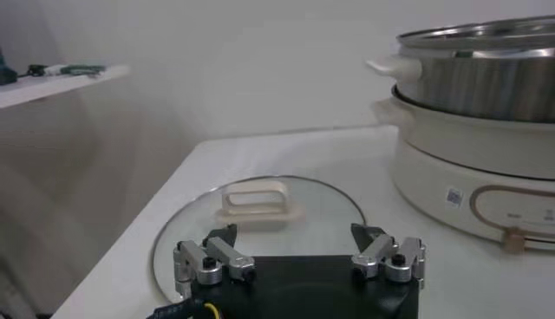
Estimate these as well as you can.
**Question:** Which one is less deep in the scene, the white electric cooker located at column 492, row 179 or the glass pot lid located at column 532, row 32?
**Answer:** the white electric cooker

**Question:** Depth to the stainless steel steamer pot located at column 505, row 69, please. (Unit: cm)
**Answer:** 24.7 centimetres

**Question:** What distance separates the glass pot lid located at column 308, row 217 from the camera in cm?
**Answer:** 40.8 centimetres

